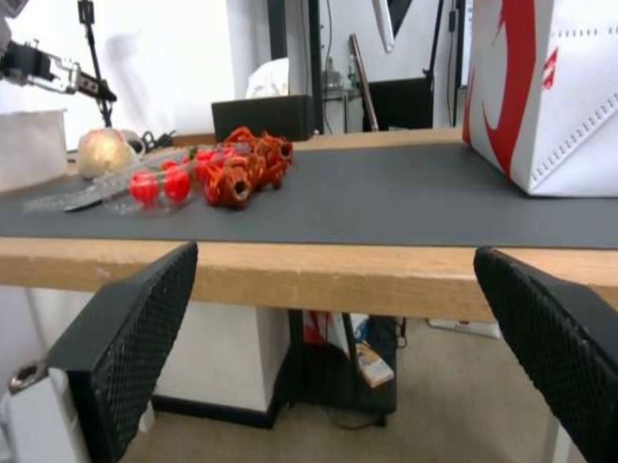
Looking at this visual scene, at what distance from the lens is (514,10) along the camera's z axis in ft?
0.998

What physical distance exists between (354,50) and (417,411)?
2.148 metres

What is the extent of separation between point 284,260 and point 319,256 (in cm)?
2.2

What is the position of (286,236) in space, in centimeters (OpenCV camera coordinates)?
(-1.7, 0.3, 25.0)

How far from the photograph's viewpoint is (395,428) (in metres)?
1.147

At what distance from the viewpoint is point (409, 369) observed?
1.381 m

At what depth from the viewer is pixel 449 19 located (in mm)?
2404

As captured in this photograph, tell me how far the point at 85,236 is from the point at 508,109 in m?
0.396

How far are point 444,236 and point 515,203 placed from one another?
9.0cm

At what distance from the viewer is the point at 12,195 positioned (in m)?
0.516

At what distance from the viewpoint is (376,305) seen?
190mm

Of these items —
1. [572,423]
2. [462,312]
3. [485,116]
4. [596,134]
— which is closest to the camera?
[572,423]

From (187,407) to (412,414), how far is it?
82.9 centimetres

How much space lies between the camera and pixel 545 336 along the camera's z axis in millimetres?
85

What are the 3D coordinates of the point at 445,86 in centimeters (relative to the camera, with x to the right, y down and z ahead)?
(101.9, -81.0, 252.6)

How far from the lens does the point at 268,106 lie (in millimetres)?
780

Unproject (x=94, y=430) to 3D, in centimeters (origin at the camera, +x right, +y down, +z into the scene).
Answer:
(-4.5, 3.1, 7.0)

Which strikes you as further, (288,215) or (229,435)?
(229,435)

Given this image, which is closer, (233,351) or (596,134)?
(596,134)

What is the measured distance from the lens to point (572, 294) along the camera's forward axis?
85 millimetres

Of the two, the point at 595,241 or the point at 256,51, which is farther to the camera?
the point at 256,51

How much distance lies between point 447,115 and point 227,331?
7.055ft

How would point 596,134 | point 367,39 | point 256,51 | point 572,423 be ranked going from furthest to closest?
point 367,39, point 256,51, point 596,134, point 572,423
